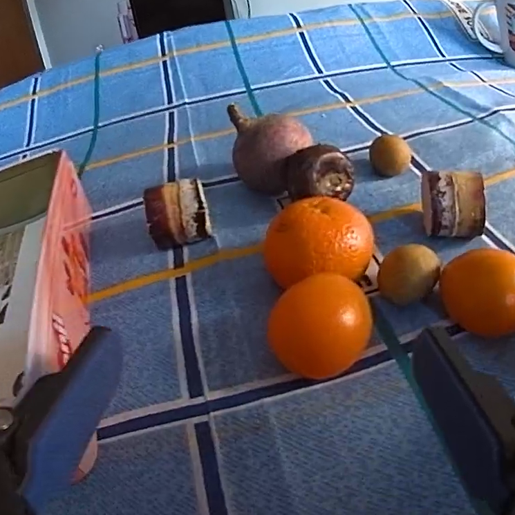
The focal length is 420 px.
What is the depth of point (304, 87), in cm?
39.8
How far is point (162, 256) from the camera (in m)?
0.218
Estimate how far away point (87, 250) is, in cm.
22.9
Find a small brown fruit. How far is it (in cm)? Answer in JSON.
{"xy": [390, 155], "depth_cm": 24.3}
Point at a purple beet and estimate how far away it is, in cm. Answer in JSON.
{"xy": [268, 140], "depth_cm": 23.0}
